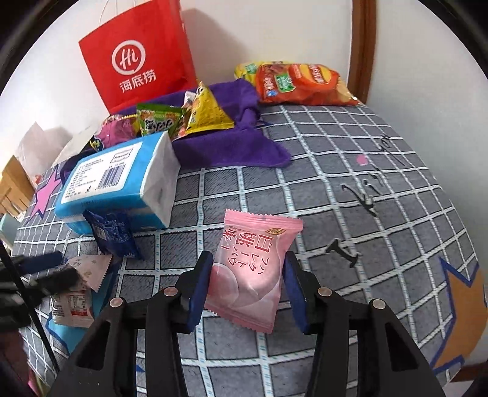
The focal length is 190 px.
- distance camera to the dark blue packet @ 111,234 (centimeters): 13.3
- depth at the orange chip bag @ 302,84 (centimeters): 26.9
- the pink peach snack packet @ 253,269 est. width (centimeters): 4.1
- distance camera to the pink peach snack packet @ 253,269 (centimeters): 10.1
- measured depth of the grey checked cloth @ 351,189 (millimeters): 174
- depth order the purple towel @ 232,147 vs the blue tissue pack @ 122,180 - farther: purple towel
